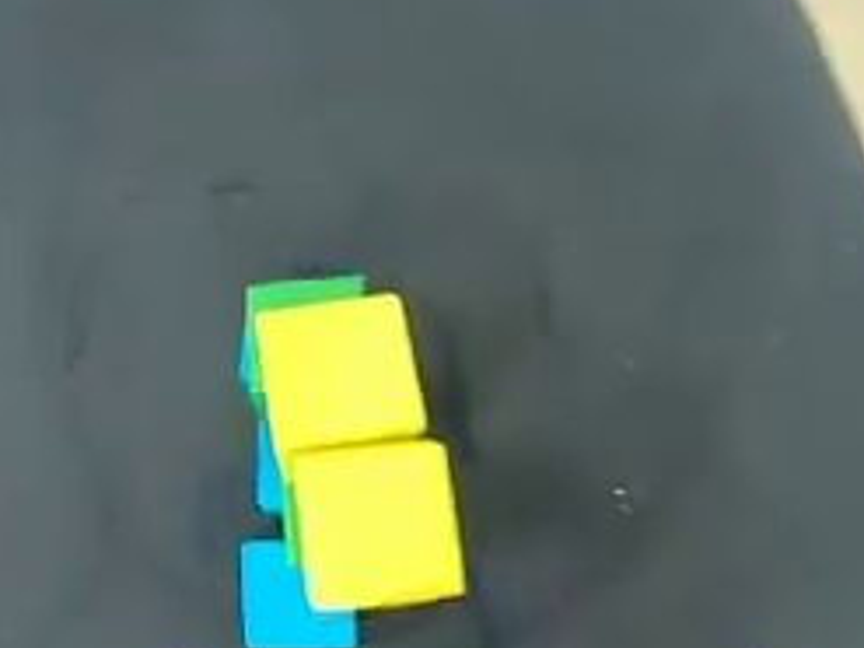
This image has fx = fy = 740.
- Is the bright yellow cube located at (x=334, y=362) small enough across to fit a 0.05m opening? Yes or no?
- yes
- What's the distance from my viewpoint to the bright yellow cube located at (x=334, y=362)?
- 0.148m
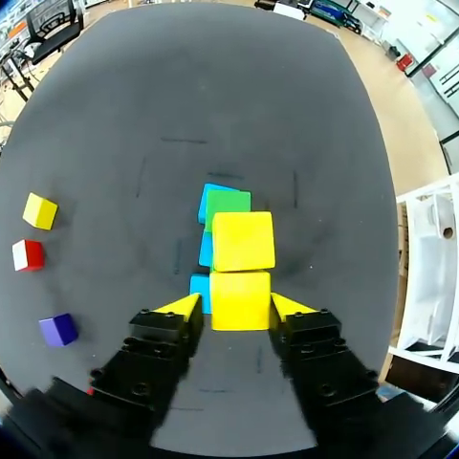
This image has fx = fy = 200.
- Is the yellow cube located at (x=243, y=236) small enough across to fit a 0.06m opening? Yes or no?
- yes
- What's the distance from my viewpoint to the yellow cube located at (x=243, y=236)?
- 0.103m
